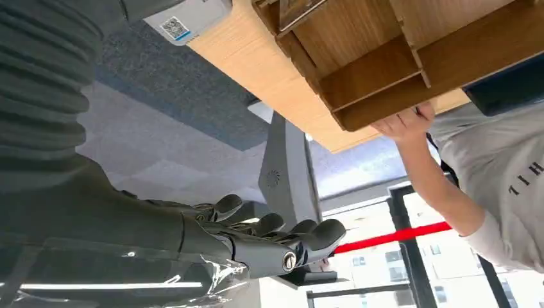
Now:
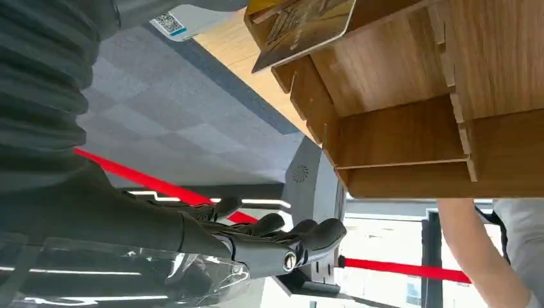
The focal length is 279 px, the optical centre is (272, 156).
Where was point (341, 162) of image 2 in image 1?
[334, 104]
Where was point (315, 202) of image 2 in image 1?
[294, 203]
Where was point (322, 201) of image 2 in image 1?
[300, 202]
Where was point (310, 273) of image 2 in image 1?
[307, 265]
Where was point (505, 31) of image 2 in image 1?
out of view
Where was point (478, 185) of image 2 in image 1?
[433, 88]
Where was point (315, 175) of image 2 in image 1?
[287, 175]
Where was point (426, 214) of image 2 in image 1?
[389, 192]
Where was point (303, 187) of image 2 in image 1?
[278, 191]
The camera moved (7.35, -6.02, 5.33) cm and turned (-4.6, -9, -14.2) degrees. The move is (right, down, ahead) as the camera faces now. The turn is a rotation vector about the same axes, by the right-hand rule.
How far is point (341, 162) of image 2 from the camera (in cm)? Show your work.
Match in image 1: (334, 104)
Lens distortion: small
Corrected for the turn = (334, 104) rotated by (4.6, 9, 14.2) degrees = (398, 101)
Parallax in y = 101 − 162 = -61 px
Pixels from centre = 101 − 156 = -55 px
Depth = (focal length × move down − pixels from centre × move ahead) / parallax = (279 × (-6.02) − (-55) × 5.33) / (-61) = (-1679.58 − (-293.15)) / (-61) = -1386.43 / (-61) = 22.7 cm
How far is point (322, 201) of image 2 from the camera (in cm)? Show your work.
Match in image 1: (300, 202)
Lens distortion: small
Corrected for the turn = (300, 202) rotated by (4.6, 9, 14.2) degrees = (335, 191)
Parallax in x = 335 − 322 = 13 px
Pixels from centre = 335 − 272 = 63 px
Depth = (focal length × move right − pixels from centre × move ahead) / parallax = (279 × 7.35 − 63 × 5.33) / 13 = (2050.65 − 335.79) / 13 = 1714.86 / 13 = 131.9 cm
